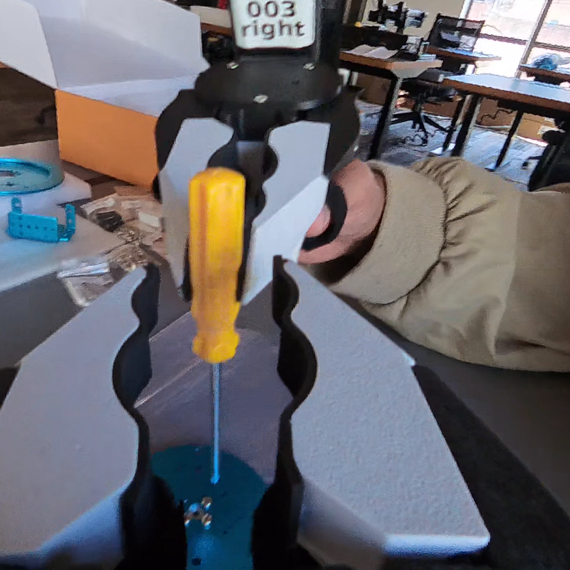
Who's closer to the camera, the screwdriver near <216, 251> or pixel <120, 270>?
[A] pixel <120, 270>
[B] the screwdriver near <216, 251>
[B] the screwdriver near <216, 251>

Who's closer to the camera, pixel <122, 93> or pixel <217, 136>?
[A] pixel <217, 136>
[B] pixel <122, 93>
[A] pixel <217, 136>

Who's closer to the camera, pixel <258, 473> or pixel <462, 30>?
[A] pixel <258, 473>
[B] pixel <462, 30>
[A] pixel <258, 473>

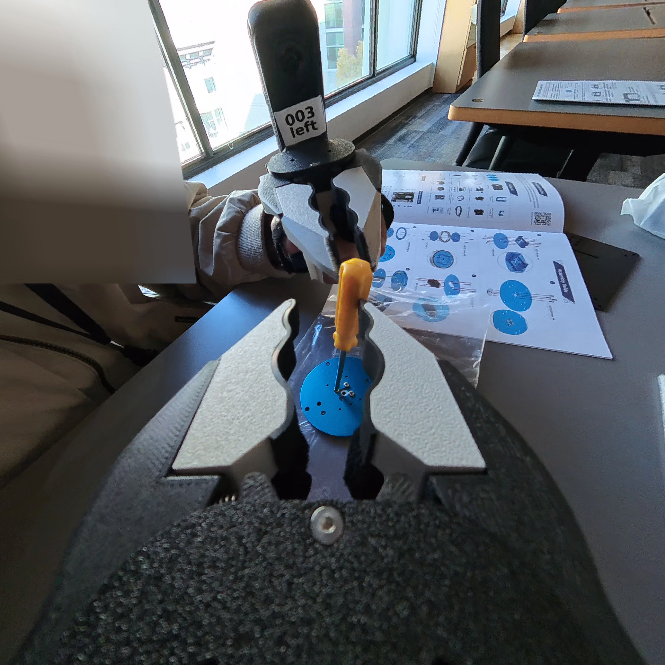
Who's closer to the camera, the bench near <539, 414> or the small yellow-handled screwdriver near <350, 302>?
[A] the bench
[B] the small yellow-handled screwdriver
[B] the small yellow-handled screwdriver

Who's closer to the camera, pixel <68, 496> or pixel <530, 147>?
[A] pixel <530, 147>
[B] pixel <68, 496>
[B] pixel <68, 496>

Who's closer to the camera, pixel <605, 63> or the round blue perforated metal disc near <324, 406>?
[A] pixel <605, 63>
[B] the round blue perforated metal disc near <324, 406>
[B] the round blue perforated metal disc near <324, 406>

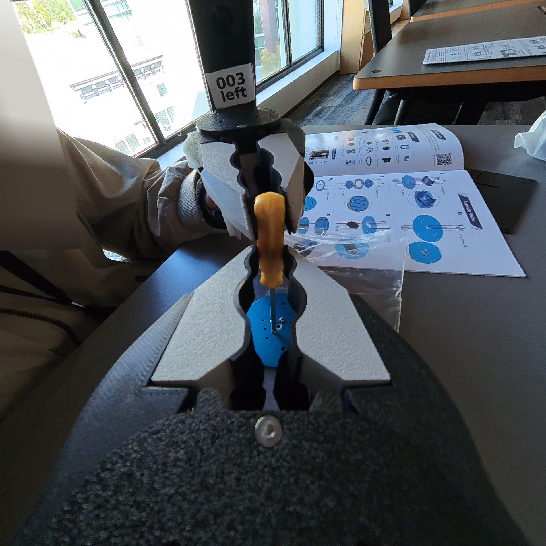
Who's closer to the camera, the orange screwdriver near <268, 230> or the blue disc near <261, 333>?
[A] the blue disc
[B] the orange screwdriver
[B] the orange screwdriver

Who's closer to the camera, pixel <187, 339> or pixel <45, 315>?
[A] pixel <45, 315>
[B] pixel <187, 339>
[B] pixel <187, 339>

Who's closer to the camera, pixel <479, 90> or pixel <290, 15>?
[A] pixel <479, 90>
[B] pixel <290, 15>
[A] pixel <479, 90>

